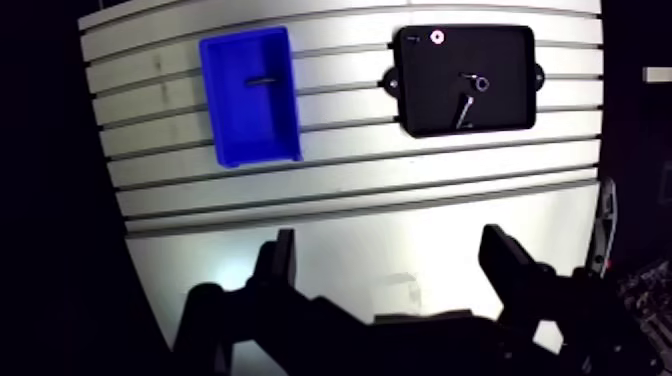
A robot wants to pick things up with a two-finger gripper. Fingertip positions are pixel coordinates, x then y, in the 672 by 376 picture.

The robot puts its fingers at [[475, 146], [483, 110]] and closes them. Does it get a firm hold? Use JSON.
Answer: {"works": true}

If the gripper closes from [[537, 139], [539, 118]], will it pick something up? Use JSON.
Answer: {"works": false, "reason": "misses"}

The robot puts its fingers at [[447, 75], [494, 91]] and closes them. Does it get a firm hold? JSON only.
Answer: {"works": true}

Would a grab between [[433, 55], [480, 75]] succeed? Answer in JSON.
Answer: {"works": false, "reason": "finger_hits_object"}

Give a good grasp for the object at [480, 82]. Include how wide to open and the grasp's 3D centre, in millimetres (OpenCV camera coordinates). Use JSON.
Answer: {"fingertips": [[471, 93], [482, 73]], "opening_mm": 33, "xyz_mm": [214, -149, 483]}

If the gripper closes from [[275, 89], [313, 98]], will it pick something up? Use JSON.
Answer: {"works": true}

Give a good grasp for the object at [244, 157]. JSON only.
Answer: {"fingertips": [[268, 98], [306, 93]]}

